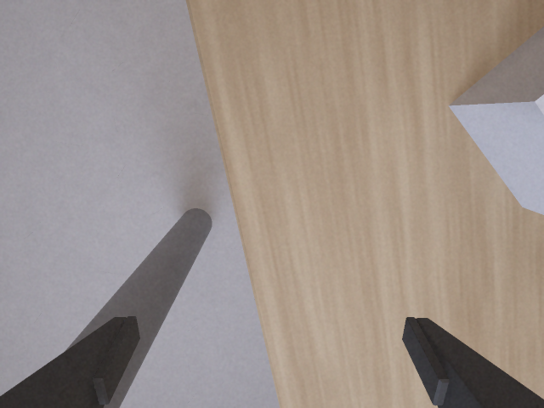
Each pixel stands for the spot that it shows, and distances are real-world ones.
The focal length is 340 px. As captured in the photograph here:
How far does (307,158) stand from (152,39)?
839 mm

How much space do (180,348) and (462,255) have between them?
106.6 centimetres

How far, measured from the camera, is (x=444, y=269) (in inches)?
8.34

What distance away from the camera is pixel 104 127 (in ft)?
3.01

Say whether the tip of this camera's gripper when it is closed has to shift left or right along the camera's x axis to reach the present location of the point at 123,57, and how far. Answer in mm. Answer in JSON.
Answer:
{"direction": "left", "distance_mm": 379}

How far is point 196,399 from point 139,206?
0.68 metres

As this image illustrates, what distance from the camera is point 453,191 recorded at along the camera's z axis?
0.20m

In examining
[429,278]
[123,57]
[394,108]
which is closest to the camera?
[394,108]

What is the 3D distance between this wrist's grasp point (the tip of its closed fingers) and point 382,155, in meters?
0.13

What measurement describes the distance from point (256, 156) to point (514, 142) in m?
0.13

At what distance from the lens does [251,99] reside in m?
0.19

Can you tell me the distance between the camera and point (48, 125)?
91.6 centimetres

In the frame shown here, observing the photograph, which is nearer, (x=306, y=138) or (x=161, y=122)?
(x=306, y=138)

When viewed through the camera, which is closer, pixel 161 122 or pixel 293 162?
pixel 293 162

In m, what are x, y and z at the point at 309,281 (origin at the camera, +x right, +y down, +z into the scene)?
(0.024, 0.049, 0.213)

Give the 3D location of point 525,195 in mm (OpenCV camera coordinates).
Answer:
(139, -4, 188)

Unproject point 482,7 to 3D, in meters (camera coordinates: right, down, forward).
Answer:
(0.108, -0.101, 0.175)

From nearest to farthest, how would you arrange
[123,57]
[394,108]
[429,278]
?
[394,108] < [429,278] < [123,57]

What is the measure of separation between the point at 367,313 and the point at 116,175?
0.90m

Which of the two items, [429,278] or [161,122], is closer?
[429,278]

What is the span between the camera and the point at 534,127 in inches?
5.40

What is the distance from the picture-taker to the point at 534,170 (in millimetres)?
161

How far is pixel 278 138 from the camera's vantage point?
7.52 inches

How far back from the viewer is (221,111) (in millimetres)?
187

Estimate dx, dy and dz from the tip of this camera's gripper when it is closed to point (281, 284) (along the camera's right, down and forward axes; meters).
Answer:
(0.006, 0.016, 0.120)

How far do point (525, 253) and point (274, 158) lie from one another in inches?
6.47
